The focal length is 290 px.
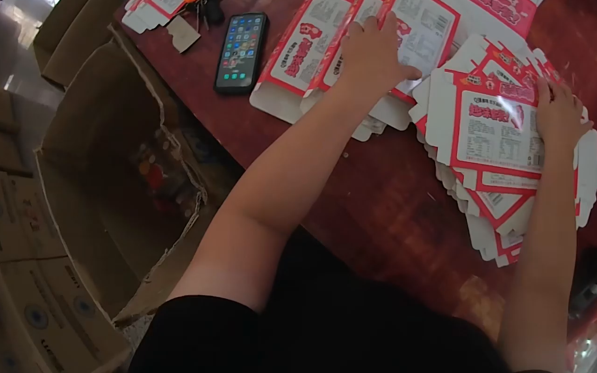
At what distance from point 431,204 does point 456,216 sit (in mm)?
48

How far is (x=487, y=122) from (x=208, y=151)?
494mm

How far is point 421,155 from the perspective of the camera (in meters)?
0.411

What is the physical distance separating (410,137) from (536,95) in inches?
9.01

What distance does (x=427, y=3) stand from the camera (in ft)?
1.196

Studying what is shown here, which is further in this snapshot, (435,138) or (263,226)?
(435,138)

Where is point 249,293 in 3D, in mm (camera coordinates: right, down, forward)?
(-45, 95, 241)

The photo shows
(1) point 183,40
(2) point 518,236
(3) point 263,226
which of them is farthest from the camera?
(1) point 183,40

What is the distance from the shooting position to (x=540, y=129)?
31.4 cm

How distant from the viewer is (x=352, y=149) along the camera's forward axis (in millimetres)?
436

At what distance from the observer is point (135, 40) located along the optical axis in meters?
0.535

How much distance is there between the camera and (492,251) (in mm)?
369

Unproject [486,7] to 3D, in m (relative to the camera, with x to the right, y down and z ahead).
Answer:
(0.352, -0.344, 0.384)

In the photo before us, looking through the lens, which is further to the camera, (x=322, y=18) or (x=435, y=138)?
(x=322, y=18)

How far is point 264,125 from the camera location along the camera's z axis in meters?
0.459

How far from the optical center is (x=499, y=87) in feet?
1.099

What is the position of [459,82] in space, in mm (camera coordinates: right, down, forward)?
(233, -152, 352)

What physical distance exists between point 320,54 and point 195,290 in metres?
0.373

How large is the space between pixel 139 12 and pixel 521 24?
0.858 metres

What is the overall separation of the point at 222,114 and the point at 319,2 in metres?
0.253

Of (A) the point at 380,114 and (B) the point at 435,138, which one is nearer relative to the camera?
(B) the point at 435,138

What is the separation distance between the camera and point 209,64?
19.10 inches

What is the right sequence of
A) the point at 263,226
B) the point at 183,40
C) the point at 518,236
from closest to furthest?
the point at 263,226 < the point at 518,236 < the point at 183,40
